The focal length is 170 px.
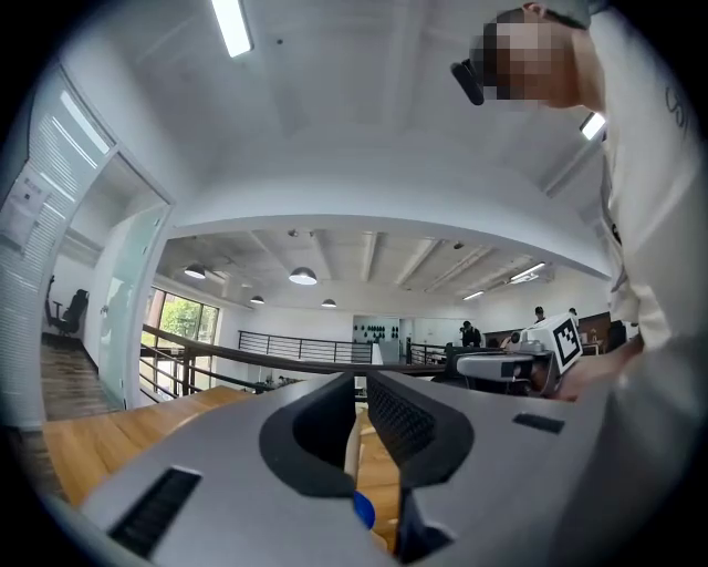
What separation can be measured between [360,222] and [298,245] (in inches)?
135.95

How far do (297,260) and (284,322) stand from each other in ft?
9.826

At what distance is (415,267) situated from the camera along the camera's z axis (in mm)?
5062

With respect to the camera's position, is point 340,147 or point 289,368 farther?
point 340,147

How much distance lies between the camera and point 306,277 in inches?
111.86

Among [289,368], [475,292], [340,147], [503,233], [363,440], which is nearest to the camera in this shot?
[363,440]

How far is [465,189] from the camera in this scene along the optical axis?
4.856ft

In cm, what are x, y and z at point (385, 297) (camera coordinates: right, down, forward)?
(124.9, 54.0, 686.5)

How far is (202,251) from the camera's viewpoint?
3.811 m

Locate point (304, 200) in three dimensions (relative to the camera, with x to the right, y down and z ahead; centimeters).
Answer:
(-45.3, -74.6, 136.8)

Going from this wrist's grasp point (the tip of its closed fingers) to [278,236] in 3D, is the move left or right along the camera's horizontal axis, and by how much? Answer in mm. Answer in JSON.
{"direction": "left", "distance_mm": 1988}

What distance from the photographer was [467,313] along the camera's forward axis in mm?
6623

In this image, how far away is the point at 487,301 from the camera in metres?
5.661

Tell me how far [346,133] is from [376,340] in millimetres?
6872

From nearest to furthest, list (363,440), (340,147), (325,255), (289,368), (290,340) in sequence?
(363,440) < (289,368) < (340,147) < (325,255) < (290,340)

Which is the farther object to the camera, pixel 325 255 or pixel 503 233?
pixel 325 255

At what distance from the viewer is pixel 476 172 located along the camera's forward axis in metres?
1.590

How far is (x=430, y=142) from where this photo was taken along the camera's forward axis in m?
1.704

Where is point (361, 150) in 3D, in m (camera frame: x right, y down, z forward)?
(0.065, -1.554, 1.624)

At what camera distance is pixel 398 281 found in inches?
248.48

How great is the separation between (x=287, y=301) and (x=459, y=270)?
650.6 cm

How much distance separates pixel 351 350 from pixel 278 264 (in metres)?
4.364

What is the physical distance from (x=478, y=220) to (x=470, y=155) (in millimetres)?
1258

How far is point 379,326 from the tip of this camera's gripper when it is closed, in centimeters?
727.5

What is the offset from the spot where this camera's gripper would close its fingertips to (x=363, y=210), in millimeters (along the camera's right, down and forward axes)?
(58, -667, 1213)

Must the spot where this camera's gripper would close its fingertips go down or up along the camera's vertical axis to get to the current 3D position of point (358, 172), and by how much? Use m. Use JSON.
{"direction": "up", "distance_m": 1.187}

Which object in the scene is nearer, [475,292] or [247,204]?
[247,204]
